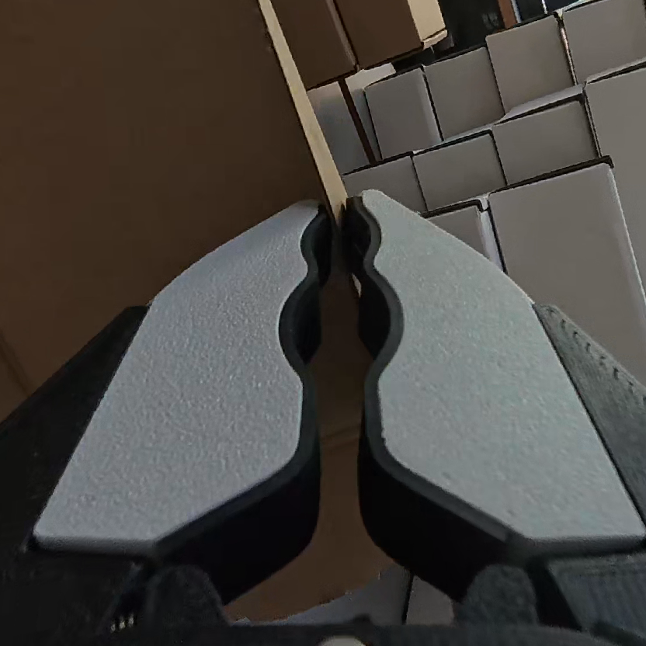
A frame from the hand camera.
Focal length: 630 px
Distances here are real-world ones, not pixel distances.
From the spot at pixel 503,241 to the spot at pixel 302,431 it is 21.8 cm.
The spot at pixel 302,431 has a depth from the camera of 7.8 cm.
Comparing the spot at pixel 3,404 and the spot at pixel 204,341, the more distant object is the spot at pixel 3,404.
Along the depth axis, the spot at pixel 503,241 lies beyond the spot at pixel 440,418 by 19.4 cm.
In the real scene, the spot at pixel 204,341 and the spot at pixel 142,529 are separated by 2.9 cm, point to point.
From where the picture was taken, the spot at pixel 623,323 is about 25.9 cm away.
In this image, the depth of the spot at pixel 142,529 is roughly 6.9 cm.
